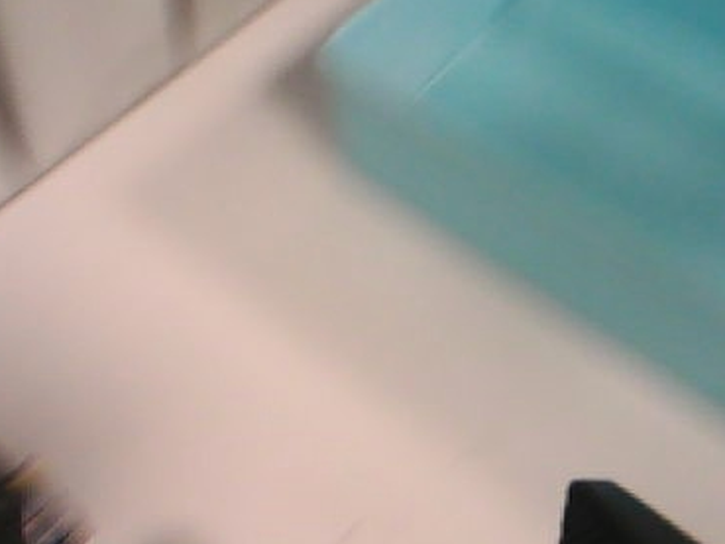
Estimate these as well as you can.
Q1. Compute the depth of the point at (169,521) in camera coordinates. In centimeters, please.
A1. It's roughly 43cm from the lens.

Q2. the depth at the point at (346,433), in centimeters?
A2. Approximately 46cm.

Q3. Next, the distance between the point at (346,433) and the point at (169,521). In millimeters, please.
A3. Straight line: 92mm.

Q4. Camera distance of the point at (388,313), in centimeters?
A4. Looks like 49cm.

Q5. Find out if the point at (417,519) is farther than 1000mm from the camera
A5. No.

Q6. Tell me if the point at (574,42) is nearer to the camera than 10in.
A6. No.

